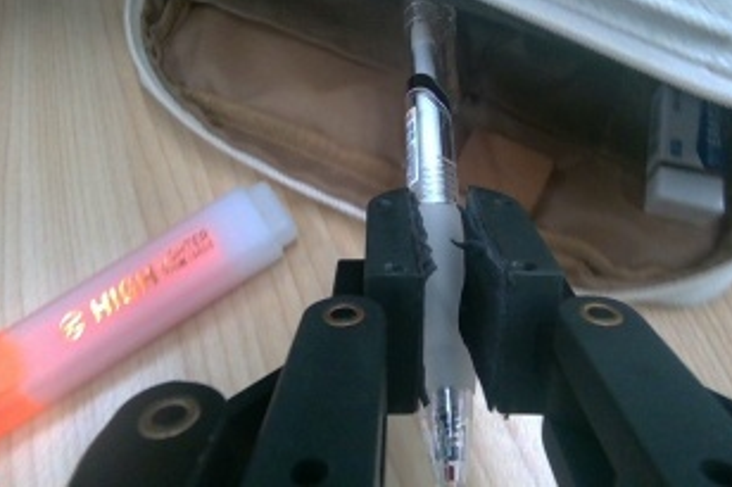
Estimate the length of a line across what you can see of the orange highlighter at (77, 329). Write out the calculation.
Real size ≈ 2.3 cm
Opposite edges: (58, 298), (102, 369)
Apparent size = √((102 - 58)² + (369 - 298)²) = 84 px
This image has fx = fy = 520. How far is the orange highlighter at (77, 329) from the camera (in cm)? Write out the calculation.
Depth = focal length × real size / apparent size = 520 × 2.3 / 84 = 14.2 cm
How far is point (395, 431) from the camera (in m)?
0.132
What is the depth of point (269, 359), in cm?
14.4
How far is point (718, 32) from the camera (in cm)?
9.0
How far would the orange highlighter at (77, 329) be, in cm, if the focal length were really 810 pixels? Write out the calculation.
Depth = focal length × real size / apparent size = 810 × 2.3 / 84 = 22.2 cm
